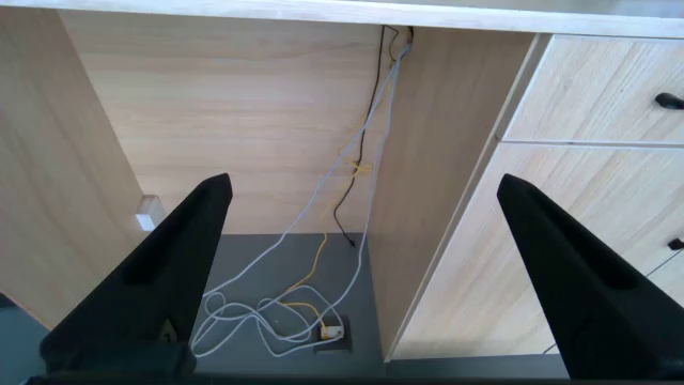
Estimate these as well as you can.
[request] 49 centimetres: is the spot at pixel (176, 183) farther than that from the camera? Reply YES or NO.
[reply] YES
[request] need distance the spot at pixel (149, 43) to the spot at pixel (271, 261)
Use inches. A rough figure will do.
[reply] 28 inches
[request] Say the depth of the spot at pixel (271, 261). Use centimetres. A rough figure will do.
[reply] 122 centimetres
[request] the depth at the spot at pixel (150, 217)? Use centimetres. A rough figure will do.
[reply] 108 centimetres
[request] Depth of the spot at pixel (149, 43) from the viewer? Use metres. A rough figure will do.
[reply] 0.80 metres
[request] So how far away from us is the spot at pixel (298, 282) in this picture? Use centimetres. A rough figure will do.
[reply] 117 centimetres
